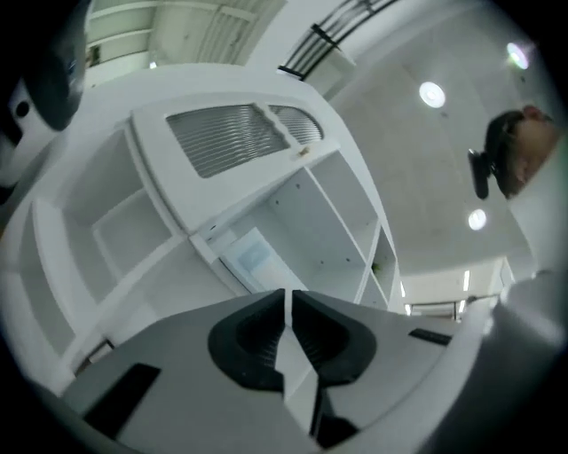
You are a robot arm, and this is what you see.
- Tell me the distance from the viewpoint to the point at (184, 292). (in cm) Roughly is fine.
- 31 centimeters
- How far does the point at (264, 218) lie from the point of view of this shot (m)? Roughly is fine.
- 0.51 meters
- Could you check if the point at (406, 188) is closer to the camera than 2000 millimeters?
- no
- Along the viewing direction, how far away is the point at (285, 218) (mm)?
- 527 millimeters
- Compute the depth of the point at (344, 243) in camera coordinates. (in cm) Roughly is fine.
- 42 centimeters
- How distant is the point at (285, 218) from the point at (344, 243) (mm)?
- 240 millimeters
